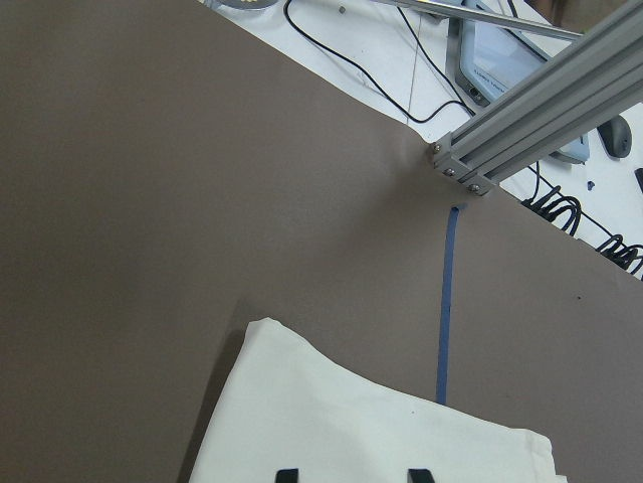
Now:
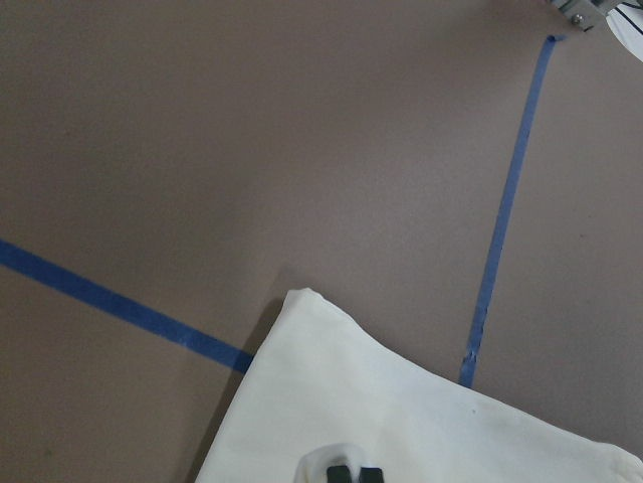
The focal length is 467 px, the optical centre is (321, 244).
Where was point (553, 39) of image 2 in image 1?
[456, 209]
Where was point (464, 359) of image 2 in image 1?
out of view
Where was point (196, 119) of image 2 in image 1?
[136, 386]
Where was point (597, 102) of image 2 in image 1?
[501, 259]
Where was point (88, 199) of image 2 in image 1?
out of view
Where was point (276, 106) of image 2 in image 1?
[218, 346]
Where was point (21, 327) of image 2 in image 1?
out of view
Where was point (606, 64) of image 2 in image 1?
[502, 221]
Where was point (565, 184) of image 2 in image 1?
[487, 350]
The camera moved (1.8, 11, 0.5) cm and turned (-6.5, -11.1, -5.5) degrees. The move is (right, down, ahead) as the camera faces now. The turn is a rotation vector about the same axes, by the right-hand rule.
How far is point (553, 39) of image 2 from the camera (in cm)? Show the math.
In image 1: (456, 209)
Lens distortion: small
Corrected for the turn = (456, 209) rotated by (6.5, 11.1, 5.5) degrees = (570, 169)
Parallax in y = 169 − 39 = 130 px
Pixels from centre = 169 − 244 = -75 px
Depth = (focal length × move down − pixels from centre × move ahead) ÷ parallax = (467 × 11 − (-75) × 0.5) ÷ 130 = (5137 − (-37.5)) ÷ 130 = 5174.5 ÷ 130 = 39.8 cm
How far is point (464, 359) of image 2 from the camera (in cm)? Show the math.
In image 1: out of view, so can't triangulate
Depth ≈ 29.5 cm
